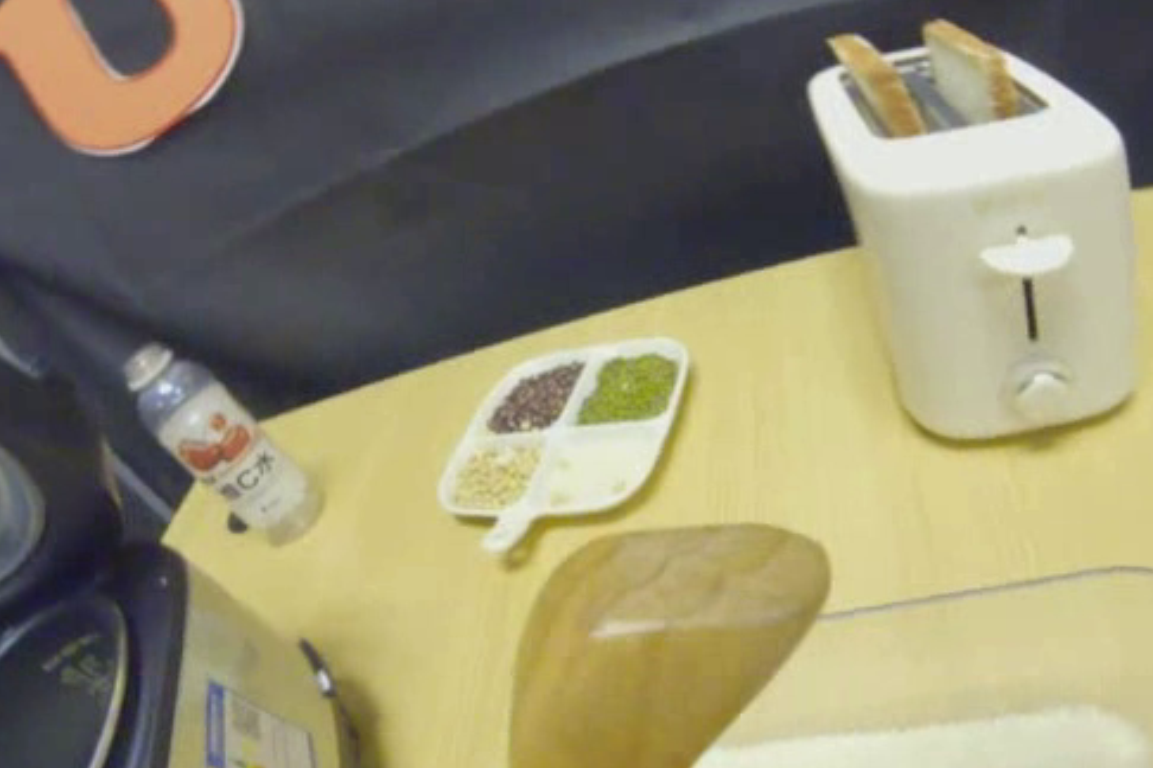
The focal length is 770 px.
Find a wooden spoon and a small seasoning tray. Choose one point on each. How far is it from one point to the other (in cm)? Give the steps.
Wooden spoon: at (677, 605), depth: about 8.2 cm
Small seasoning tray: at (561, 446), depth: about 49.2 cm
Offset across the image: about 4.9 cm
Depth offset = 49.2 - 8.2 = 41.0 cm
Total distance = sqrt(offset across the image^2 + depth offset^2) = sqrt(4.9^2 + 41.0^2) = 41.3 cm
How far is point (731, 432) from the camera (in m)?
0.451
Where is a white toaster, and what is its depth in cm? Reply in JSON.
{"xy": [995, 214], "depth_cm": 25.8}
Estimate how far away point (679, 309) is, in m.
0.582
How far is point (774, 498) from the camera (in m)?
0.399
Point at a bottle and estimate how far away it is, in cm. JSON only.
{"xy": [193, 411], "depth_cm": 46.0}
